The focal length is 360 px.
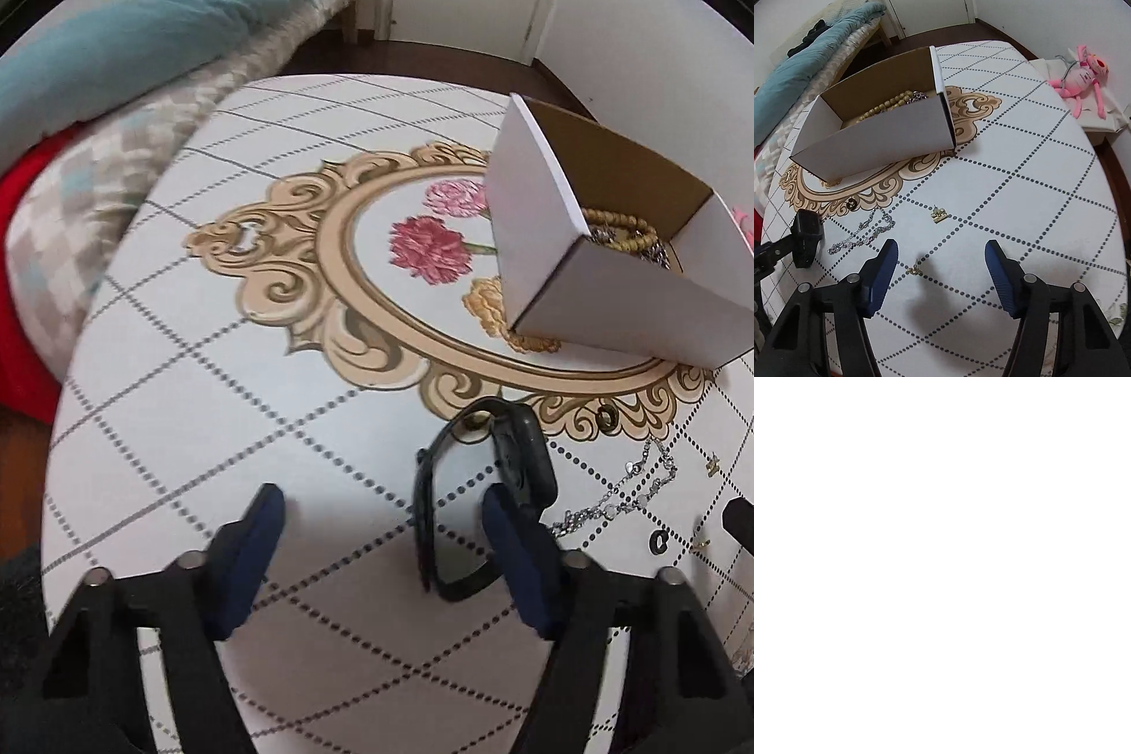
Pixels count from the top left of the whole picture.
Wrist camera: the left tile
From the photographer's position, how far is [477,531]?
0.415 feet

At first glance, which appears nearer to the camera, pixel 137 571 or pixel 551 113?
pixel 137 571

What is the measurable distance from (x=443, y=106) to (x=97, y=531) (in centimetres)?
37.6

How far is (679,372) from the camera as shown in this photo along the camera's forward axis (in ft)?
0.52

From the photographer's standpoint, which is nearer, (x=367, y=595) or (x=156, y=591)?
(x=156, y=591)

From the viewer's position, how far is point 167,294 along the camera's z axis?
156mm

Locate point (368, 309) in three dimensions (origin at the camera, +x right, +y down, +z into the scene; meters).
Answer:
(-0.004, -0.030, 0.158)

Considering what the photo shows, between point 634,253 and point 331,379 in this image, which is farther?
point 634,253

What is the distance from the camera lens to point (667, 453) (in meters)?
0.14

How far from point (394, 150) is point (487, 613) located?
0.27 m

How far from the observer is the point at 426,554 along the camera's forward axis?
0.389 feet

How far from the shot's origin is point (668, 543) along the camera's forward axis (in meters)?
0.12

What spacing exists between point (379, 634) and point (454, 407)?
97mm

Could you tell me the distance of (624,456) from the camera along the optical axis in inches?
5.49

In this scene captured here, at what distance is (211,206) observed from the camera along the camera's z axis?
0.591 feet

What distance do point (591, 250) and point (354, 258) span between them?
110mm

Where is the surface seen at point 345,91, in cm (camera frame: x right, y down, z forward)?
(-2.9, -25.7, 24.2)
